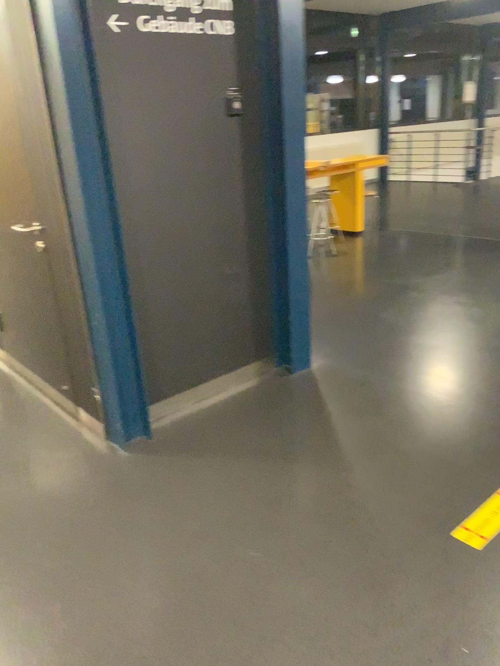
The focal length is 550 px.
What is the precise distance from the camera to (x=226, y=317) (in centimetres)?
299

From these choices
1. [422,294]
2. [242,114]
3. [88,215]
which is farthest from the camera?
[422,294]

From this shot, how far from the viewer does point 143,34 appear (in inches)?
90.4

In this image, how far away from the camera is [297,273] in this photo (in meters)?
3.06

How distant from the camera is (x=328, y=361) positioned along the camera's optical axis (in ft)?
11.1

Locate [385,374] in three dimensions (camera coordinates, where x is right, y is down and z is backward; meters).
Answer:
(0.78, 0.28, -3.18)

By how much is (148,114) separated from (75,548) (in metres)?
1.79

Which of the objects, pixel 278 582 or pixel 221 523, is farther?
pixel 221 523

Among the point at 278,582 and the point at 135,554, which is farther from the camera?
the point at 135,554

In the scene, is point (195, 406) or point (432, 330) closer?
point (195, 406)

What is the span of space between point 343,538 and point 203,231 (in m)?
1.56

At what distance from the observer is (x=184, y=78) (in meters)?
2.49

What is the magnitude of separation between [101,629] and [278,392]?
1.60m

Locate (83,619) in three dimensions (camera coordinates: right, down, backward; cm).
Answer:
(-52, 91, -173)

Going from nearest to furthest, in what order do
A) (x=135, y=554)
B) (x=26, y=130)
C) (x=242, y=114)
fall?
(x=135, y=554) → (x=26, y=130) → (x=242, y=114)

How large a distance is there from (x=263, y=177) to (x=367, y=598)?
2.05 metres

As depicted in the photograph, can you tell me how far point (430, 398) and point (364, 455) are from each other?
650 millimetres

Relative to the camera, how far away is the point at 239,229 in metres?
2.90

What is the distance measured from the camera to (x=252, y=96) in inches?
109

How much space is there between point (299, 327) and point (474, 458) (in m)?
1.18

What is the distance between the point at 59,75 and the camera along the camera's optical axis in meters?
2.11

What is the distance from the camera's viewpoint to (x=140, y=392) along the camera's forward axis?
2.61 meters

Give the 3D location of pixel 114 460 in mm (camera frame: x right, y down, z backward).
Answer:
(-616, 619, -2543)
